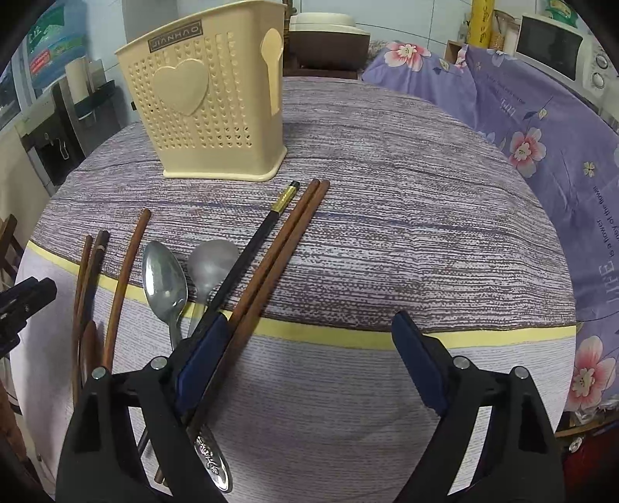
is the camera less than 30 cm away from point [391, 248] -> yes
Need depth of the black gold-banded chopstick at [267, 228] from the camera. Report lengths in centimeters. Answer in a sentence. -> The z-distance from the camera to the black gold-banded chopstick at [267, 228] is 16.5 cm.
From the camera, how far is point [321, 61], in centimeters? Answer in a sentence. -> From the viewpoint of this photo, point [321, 61] is 51.0 cm away.
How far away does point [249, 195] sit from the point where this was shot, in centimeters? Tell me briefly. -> Point [249, 195] lies at roughly 19.3 cm from the camera.
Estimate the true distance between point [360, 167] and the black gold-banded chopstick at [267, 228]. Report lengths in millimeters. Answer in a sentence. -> The direct distance between point [360, 167] and the black gold-banded chopstick at [267, 228] works out to 111 mm.
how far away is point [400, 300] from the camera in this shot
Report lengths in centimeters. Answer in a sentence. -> From the viewpoint of this photo, point [400, 300] is 13.6 cm away.
